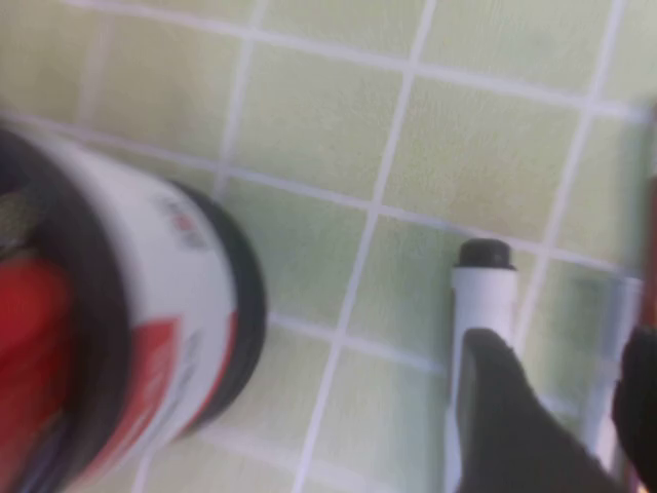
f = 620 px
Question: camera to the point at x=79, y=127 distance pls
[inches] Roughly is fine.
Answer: Depth: 8 in.

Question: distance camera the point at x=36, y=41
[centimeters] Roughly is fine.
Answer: The camera is 21 cm from the point at x=36, y=41.

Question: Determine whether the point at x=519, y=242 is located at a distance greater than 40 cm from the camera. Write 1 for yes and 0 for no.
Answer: 0

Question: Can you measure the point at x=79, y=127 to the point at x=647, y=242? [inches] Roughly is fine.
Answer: About 7 in, straight-line.

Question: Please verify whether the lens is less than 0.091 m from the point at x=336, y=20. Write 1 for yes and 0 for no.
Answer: 0

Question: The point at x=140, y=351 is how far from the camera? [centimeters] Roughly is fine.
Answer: The camera is 12 cm from the point at x=140, y=351.

